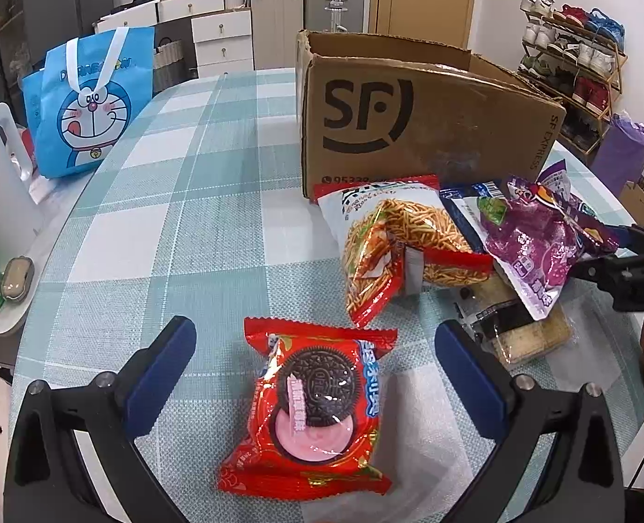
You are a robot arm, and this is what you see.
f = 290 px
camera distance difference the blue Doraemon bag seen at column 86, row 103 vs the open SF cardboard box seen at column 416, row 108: 7.0 in
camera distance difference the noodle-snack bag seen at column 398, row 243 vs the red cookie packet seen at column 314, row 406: 1.7 in
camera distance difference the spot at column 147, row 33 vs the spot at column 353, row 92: 8.1 in
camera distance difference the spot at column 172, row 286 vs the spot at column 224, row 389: 1.5 in
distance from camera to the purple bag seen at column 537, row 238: 5.3 in
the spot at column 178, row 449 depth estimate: 4.5 in
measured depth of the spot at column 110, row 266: 7.3 in
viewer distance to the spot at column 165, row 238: 8.1 in
